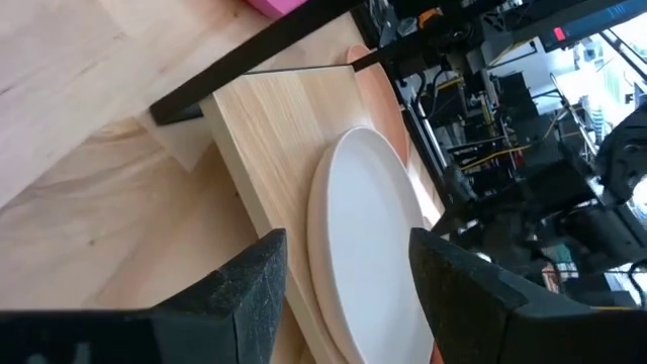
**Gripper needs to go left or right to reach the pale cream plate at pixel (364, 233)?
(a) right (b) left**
(a) right

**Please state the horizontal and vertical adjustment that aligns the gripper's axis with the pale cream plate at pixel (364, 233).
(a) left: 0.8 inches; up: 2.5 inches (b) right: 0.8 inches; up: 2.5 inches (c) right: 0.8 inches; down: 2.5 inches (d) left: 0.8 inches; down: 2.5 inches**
(c) right: 0.8 inches; down: 2.5 inches

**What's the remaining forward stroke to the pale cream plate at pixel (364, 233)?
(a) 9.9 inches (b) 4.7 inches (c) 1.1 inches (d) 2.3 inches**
(b) 4.7 inches

